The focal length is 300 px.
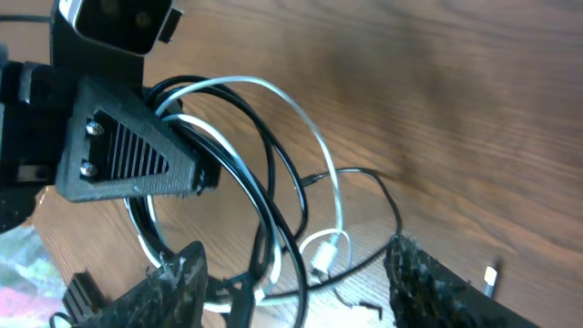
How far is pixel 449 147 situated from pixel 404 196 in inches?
2.65

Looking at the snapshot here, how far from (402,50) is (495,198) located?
19.6cm

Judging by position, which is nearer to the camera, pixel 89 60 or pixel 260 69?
pixel 89 60

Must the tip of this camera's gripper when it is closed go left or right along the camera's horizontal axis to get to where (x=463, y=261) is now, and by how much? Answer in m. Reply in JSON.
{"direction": "right", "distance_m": 0.161}

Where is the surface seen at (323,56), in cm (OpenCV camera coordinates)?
(4.9, -15.1, 41.7)

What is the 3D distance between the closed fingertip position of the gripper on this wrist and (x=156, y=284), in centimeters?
3.9

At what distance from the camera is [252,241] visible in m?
0.403

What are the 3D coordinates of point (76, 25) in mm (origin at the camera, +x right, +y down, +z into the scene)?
(-104, -68, 144)

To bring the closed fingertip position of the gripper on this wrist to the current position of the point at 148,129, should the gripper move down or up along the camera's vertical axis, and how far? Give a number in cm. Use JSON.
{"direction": "up", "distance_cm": 5.0}

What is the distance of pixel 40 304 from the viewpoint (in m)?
0.851

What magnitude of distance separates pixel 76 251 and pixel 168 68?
452 millimetres

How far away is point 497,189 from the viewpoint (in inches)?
10.64

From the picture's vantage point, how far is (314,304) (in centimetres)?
33.4

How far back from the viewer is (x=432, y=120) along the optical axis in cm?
31.6

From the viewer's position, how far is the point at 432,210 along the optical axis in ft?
0.968

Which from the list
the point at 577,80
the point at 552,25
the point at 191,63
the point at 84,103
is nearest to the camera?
the point at 84,103

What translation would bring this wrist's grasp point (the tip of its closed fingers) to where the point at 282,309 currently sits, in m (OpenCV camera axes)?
(-0.007, 0.141, 0.259)

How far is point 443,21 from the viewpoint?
0.337m

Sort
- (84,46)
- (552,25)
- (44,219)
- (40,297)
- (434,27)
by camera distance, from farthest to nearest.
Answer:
(40,297)
(44,219)
(434,27)
(552,25)
(84,46)

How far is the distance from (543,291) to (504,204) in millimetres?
73

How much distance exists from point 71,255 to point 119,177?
68.4 cm

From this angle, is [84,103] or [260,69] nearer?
[84,103]

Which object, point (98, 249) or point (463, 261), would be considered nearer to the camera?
point (463, 261)

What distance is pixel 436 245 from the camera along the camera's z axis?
285 millimetres

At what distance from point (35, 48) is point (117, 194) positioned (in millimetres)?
823

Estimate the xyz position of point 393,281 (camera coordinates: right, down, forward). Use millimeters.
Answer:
(31, 35, 87)

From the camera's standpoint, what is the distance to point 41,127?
146mm
